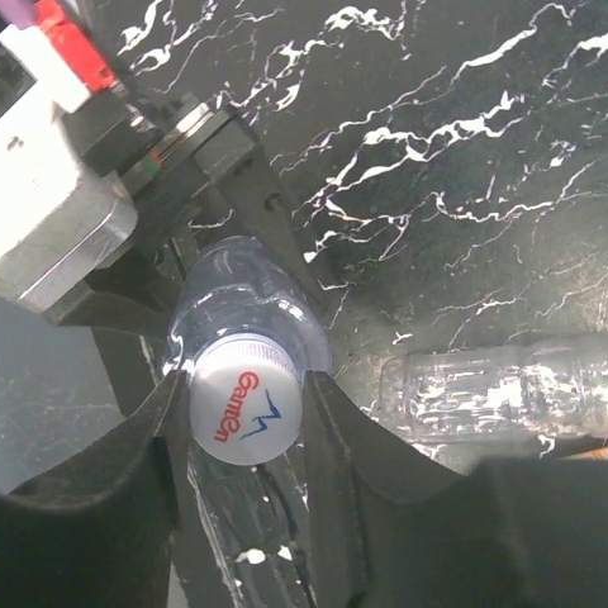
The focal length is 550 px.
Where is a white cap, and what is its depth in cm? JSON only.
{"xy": [243, 385], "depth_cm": 13.7}
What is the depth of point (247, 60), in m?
0.490
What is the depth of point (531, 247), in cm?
38.5
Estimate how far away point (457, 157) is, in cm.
40.8
